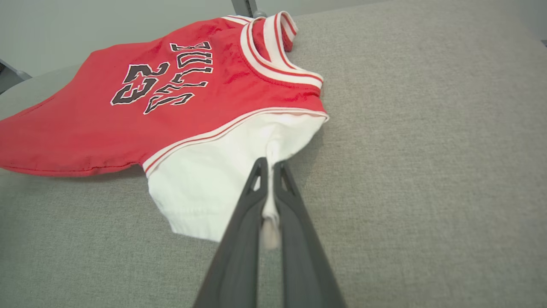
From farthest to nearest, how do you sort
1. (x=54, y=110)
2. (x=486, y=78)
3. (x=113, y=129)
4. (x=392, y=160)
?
(x=54, y=110) > (x=113, y=129) > (x=486, y=78) > (x=392, y=160)

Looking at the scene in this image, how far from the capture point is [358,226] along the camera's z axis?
162mm

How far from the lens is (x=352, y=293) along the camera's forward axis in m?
0.146

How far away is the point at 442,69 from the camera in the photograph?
21.7cm

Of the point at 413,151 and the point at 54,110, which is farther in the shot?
the point at 54,110

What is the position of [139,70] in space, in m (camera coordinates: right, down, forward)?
(-0.204, -0.124, 0.315)

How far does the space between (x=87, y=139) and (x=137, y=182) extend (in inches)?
3.71

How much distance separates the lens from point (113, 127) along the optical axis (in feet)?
0.814

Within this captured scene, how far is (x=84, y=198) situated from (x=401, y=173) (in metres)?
0.324

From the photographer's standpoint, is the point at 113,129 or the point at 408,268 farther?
the point at 113,129

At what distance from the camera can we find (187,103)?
24.1cm

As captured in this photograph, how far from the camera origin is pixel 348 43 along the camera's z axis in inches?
10.31

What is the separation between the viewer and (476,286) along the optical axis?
0.133 m

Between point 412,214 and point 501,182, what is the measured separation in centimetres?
7.8

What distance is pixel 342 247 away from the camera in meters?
0.158

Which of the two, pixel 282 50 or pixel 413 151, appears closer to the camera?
pixel 413 151

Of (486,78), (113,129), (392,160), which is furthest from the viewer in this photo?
(113,129)

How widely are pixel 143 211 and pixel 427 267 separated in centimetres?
24.5

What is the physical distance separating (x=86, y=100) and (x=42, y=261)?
0.711 ft

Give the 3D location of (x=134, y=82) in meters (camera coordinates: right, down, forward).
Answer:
(-0.200, -0.100, 0.298)

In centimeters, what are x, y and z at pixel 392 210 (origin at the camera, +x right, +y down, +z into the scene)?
(9.5, 4.6, 16.3)

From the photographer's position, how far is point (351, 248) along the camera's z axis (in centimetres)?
15.7

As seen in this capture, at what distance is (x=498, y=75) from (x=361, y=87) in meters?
0.141
